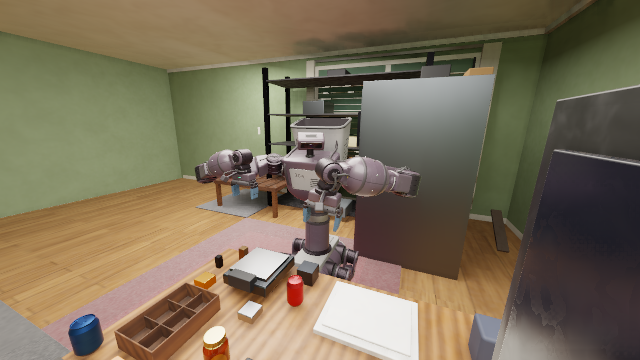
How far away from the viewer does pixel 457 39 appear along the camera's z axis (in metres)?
3.128

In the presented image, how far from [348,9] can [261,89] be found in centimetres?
252.3

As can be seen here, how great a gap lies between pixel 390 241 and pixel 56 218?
474.4cm

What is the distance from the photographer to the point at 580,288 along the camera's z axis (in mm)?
137

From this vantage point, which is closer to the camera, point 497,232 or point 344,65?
point 497,232

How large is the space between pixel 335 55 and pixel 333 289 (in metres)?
3.873

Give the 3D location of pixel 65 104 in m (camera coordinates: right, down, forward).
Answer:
(-4.323, -1.282, 3.823)

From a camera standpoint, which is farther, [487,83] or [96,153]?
[96,153]

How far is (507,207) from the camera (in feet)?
10.971

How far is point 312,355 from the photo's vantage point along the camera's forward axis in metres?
0.629

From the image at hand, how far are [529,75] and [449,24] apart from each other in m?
1.292

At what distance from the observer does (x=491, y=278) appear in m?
2.162

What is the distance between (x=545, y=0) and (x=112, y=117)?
669.5 centimetres

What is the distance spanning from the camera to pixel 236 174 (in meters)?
1.004

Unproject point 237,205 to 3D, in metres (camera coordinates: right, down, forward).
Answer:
(-1.437, 0.444, 3.919)

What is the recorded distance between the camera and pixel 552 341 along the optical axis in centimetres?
15.6

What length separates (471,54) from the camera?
309.8cm

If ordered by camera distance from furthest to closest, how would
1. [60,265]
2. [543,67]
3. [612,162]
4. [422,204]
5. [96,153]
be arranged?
1. [96,153]
2. [543,67]
3. [60,265]
4. [422,204]
5. [612,162]

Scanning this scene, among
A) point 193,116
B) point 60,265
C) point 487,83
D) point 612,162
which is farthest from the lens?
point 193,116

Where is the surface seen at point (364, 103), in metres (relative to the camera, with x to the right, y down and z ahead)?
(0.414, -0.712, 2.096)

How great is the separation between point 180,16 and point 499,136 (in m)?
4.422

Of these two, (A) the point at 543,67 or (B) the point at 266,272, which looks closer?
(B) the point at 266,272

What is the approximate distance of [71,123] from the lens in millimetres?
3913
